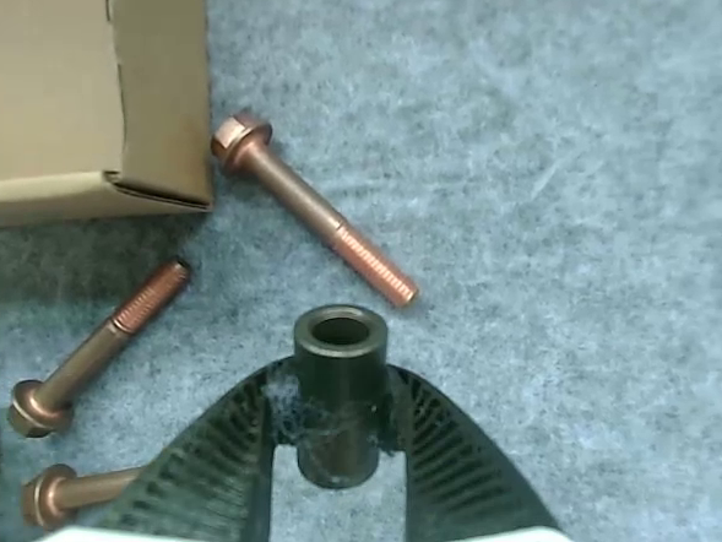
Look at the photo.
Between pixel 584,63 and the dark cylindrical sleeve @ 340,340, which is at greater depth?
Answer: pixel 584,63
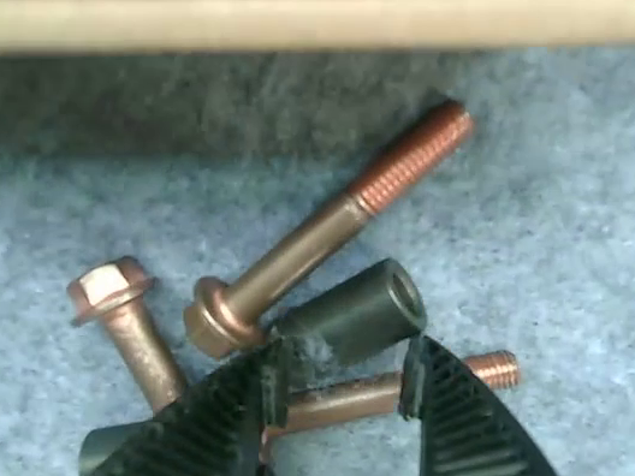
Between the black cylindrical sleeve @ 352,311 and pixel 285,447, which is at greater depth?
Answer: pixel 285,447
